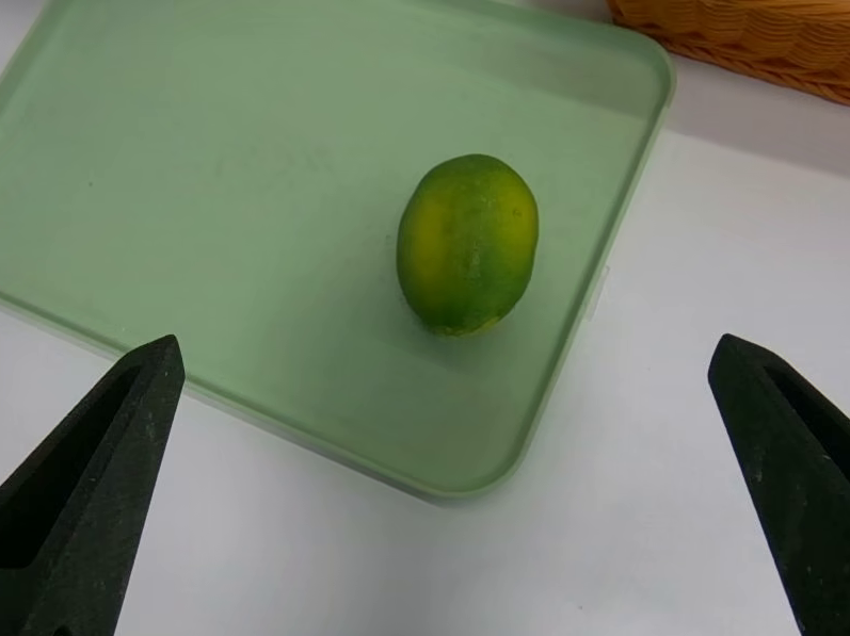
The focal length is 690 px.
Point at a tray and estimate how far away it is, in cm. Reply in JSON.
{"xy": [175, 214], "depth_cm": 39.2}
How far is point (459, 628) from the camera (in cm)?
30.9
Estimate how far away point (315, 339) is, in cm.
35.7
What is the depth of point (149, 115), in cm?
41.3
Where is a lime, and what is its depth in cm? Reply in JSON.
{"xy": [467, 244], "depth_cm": 29.1}
